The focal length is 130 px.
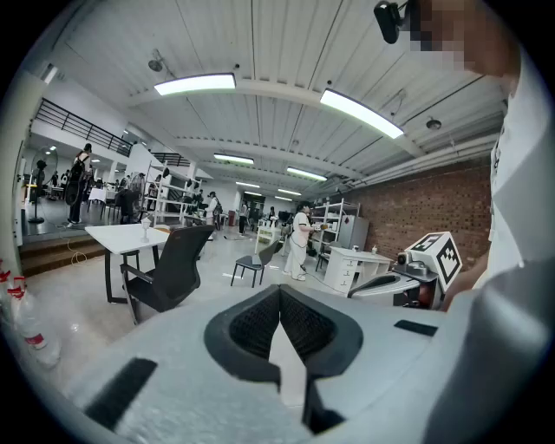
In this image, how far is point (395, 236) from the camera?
7.295ft

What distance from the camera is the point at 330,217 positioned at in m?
4.105

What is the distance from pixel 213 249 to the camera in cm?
315.3

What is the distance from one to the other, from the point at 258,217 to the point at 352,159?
365.9cm

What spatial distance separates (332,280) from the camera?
7.163 feet

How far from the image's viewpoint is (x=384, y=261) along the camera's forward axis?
199.4cm

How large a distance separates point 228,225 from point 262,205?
4.975 ft

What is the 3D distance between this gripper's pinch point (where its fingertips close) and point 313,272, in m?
3.177

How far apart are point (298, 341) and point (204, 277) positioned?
225.8cm

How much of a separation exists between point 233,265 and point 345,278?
214.2 cm

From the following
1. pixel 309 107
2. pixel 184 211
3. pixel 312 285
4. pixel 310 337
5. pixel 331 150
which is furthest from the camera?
pixel 184 211

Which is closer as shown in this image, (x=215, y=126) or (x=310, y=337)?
(x=310, y=337)

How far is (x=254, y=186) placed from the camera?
4892mm

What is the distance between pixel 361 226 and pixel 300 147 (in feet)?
8.240

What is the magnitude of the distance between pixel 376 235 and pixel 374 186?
4.541ft

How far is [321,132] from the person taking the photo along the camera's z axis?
7.169 feet

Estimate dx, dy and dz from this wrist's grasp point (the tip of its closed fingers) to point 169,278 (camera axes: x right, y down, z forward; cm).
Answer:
(-68.9, 31.7, 54.5)

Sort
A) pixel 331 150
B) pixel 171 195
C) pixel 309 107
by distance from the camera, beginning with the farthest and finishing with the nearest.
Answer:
pixel 171 195
pixel 331 150
pixel 309 107

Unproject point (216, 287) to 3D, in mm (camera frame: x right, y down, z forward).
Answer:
(-859, 953, 1653)

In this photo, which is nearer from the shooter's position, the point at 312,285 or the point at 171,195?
the point at 312,285

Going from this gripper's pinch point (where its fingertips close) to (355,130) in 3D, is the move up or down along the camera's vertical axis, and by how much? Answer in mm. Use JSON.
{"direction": "up", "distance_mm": 1665}

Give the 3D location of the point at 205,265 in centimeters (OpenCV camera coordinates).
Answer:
(-132.2, 84.5, 220.8)

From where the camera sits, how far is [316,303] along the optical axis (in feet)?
0.235

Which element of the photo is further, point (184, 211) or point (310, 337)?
point (184, 211)

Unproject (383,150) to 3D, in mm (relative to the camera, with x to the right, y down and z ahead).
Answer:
(2219, -1461, 2067)

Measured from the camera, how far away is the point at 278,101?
1.612 metres

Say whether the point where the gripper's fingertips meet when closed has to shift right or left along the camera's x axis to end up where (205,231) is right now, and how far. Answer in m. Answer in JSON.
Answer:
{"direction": "left", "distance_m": 0.528}
